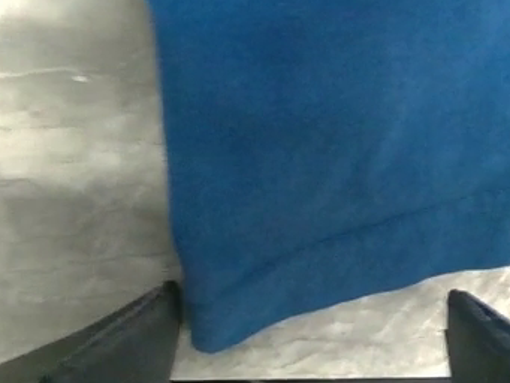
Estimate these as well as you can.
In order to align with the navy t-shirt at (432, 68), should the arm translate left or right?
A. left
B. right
B. right
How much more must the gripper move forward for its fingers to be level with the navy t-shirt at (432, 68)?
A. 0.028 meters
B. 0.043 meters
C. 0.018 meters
B. 0.043 meters
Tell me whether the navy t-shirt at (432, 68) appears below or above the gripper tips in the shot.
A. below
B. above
B. above
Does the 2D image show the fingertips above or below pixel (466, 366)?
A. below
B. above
B. above
